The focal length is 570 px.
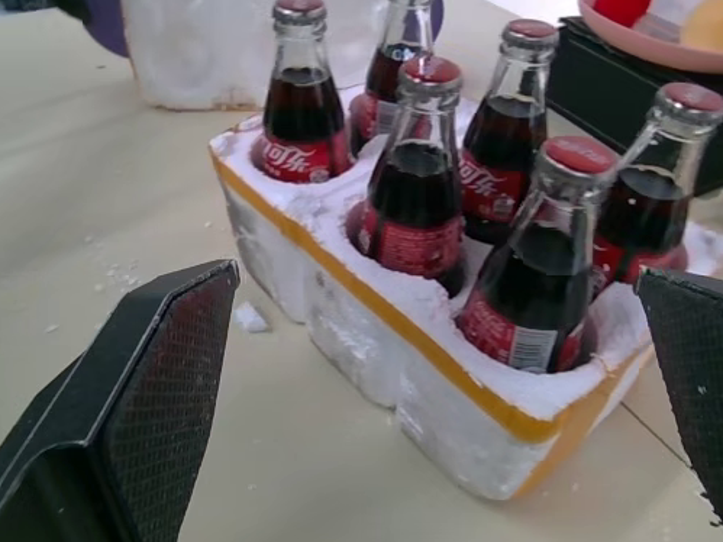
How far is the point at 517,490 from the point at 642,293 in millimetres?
192

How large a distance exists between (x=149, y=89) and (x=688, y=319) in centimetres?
52.7

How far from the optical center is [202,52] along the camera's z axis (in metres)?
0.501

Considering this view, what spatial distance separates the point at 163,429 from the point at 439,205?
200mm

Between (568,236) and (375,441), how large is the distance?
157 millimetres

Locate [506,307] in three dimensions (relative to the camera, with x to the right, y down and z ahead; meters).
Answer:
(0.057, 0.014, 0.225)

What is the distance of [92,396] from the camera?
6.0 cm

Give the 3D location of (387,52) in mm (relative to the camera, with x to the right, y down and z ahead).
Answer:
(16, -134, 346)

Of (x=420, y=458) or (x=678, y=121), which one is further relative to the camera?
(x=420, y=458)

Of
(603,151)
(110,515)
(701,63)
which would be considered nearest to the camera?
(110,515)

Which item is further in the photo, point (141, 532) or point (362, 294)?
point (362, 294)

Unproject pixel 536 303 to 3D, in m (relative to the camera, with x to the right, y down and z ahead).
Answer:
(0.067, 0.012, 0.219)

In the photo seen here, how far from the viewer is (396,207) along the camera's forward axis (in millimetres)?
256

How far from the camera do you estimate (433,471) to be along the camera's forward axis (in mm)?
295

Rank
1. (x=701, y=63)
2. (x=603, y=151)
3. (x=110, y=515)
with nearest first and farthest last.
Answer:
(x=110, y=515), (x=603, y=151), (x=701, y=63)

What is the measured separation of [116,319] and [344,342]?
236mm

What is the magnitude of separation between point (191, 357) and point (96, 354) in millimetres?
16

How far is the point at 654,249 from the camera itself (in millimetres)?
256

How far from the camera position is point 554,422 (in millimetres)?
212

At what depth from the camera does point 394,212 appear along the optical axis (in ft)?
0.846

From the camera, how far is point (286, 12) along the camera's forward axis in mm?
276

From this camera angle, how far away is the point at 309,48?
288 mm

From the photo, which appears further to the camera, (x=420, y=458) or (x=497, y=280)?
(x=420, y=458)
